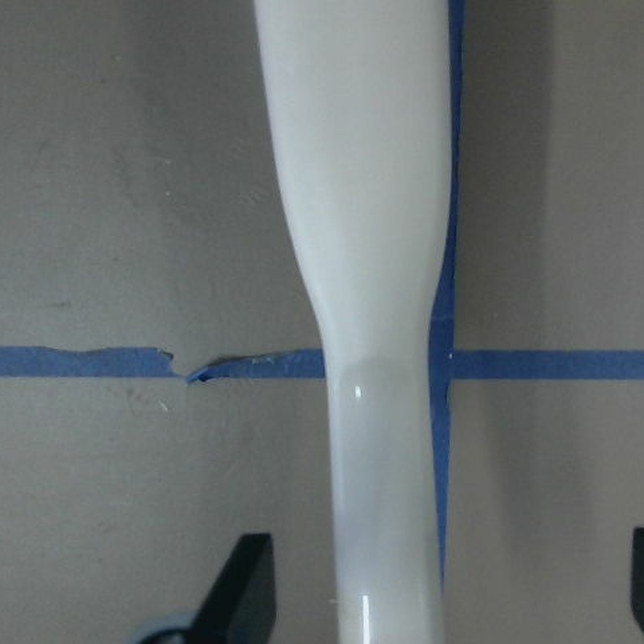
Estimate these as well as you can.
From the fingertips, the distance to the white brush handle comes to 12 cm.
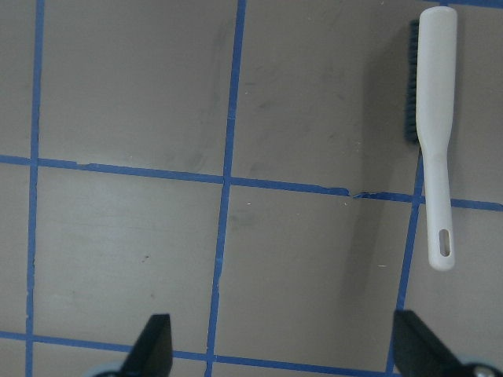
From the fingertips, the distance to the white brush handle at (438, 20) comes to 37 cm.
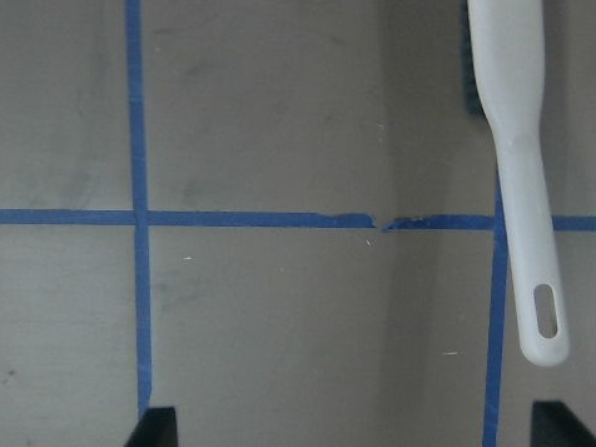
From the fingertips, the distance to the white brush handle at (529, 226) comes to 19 cm.
